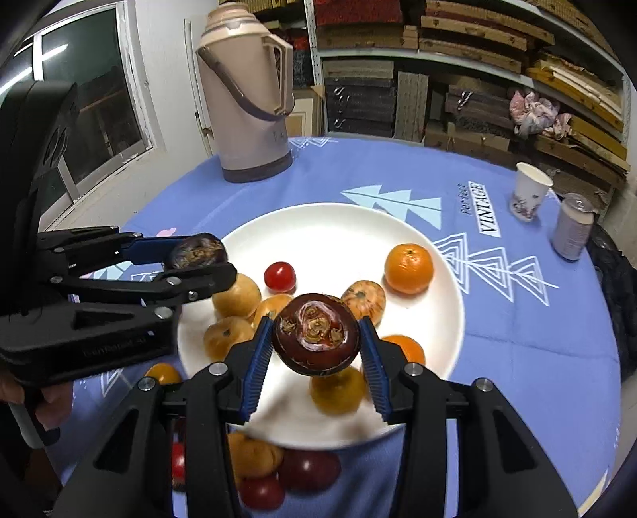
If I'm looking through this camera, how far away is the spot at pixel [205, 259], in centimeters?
14.3 cm
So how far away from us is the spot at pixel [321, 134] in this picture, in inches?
50.6 in
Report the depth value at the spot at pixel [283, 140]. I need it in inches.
17.8 in
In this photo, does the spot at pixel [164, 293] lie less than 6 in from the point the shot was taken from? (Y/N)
Y
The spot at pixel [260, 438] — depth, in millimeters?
123 mm
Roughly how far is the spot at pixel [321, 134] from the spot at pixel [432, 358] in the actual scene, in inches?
54.6 in
